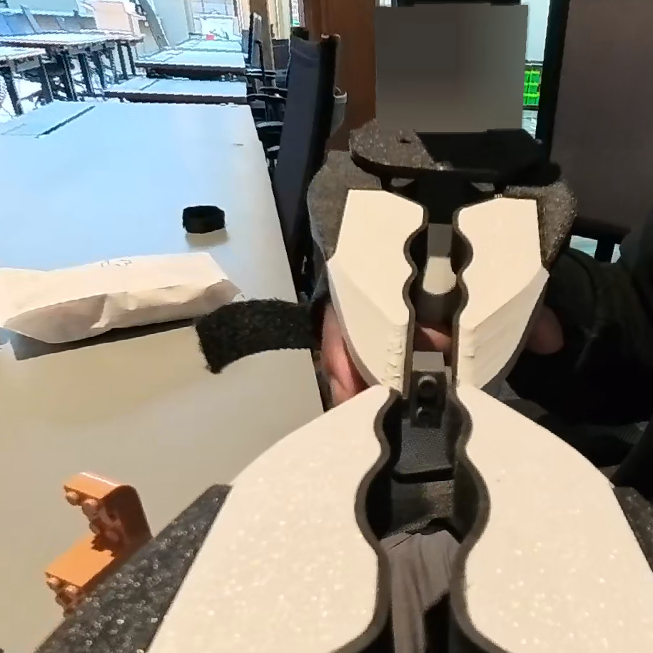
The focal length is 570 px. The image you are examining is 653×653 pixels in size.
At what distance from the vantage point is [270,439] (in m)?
0.37

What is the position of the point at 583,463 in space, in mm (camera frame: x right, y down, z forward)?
(44, 24, 91)

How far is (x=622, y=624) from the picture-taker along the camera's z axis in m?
0.06

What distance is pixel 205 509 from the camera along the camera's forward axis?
0.09m

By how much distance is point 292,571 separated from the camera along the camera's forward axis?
0.246ft

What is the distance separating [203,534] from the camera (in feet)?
0.28

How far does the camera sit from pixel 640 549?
71 millimetres

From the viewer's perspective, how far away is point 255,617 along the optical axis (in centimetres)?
6.8

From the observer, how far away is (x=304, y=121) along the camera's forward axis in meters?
0.93

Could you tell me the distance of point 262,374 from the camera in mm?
448
